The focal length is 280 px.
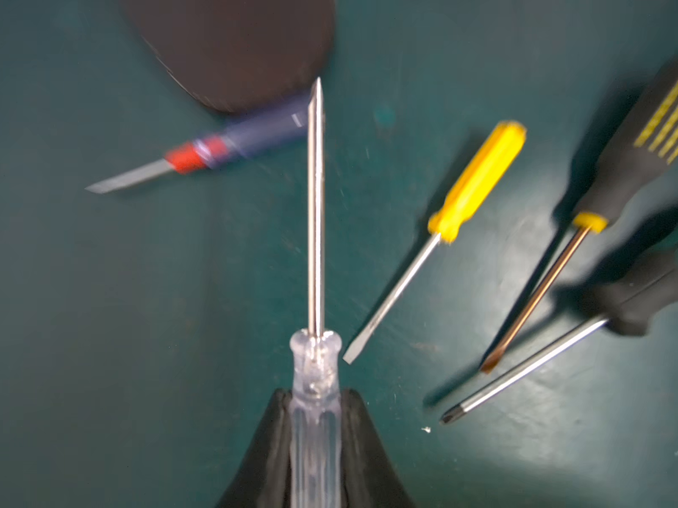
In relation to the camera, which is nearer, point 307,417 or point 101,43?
point 307,417

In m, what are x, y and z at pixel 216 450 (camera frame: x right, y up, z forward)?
(-0.082, -0.123, 0.186)

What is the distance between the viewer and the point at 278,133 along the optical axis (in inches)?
7.06

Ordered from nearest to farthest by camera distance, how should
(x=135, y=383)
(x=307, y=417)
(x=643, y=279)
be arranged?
1. (x=307, y=417)
2. (x=643, y=279)
3. (x=135, y=383)

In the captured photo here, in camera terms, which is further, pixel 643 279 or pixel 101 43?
pixel 101 43

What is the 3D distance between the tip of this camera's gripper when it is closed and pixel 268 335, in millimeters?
100

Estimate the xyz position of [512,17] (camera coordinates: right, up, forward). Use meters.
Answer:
(0.111, 0.144, 0.189)

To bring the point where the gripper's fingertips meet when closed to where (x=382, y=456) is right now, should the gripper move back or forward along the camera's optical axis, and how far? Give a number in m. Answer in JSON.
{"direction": "back", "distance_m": 0.032}

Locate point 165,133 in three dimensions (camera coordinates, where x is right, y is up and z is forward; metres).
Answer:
(-0.126, 0.082, 0.196)

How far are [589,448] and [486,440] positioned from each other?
0.06 meters

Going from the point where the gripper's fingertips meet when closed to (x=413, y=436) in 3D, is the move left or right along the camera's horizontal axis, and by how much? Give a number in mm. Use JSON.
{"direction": "right", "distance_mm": 52}

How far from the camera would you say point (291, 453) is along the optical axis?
0.07 metres

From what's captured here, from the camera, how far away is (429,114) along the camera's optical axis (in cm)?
18.8

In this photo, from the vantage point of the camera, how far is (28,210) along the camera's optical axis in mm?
199

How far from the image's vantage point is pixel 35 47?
20.4 cm

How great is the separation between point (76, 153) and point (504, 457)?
350 millimetres

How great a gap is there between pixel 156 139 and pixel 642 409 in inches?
13.67

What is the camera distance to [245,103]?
17.5cm

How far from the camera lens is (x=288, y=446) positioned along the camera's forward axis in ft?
0.23

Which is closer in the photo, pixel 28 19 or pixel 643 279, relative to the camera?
pixel 643 279

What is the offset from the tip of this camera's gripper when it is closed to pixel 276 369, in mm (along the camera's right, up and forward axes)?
(-34, -23, 90)

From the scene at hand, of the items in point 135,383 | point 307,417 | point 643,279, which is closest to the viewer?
point 307,417

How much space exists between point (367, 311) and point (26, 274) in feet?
0.83

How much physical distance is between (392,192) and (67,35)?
277mm

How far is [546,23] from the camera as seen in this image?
0.19 meters

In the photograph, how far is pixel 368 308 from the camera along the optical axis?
18.6cm

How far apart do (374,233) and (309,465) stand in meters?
0.13
